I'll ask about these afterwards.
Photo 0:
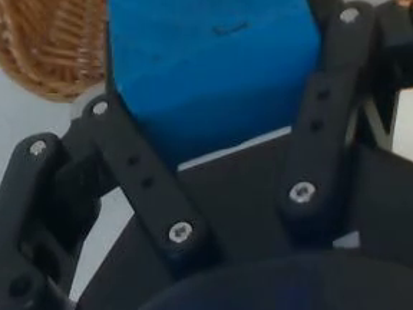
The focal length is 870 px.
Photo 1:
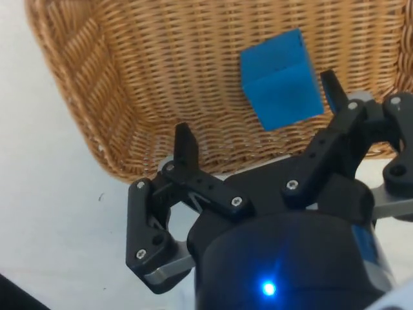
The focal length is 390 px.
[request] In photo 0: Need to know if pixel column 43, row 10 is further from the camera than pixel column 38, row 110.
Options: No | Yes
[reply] No
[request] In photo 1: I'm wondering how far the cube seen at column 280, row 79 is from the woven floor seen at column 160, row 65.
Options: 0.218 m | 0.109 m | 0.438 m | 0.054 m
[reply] 0.109 m
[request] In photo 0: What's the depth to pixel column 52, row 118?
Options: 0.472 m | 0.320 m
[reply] 0.472 m
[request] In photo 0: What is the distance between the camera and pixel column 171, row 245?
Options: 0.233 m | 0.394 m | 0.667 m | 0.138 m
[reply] 0.138 m
